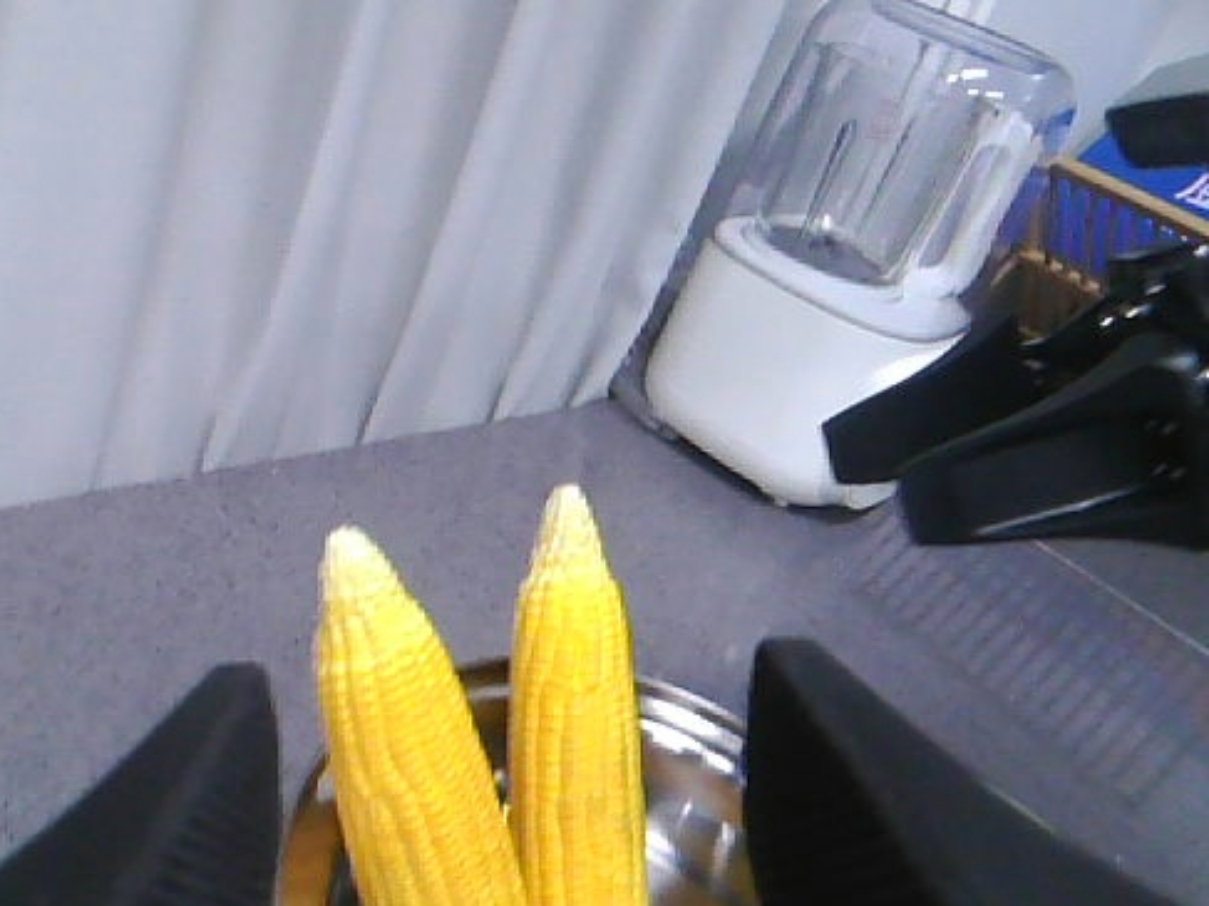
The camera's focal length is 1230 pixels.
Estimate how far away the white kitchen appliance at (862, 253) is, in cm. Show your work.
Physical size ≈ 19.4 cm
Endpoints: (745, 196), (963, 303)
Apparent size = √((963 - 745)² + (303 - 196)²) = 243 px
Depth = focal length × physical size / apparent size = 1230 × 19.4 / 243 = 98.2 cm
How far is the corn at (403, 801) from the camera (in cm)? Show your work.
Physical size ≈ 4.7 cm
Endpoints: (340, 820), (490, 777)
Apparent size = √((490 - 340)² + (820 - 777)²) = 156 px
Depth = focal length × physical size / apparent size = 1230 × 4.7 / 156 = 37.1 cm
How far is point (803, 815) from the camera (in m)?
0.102
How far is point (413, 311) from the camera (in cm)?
80.9
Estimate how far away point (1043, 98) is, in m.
0.881
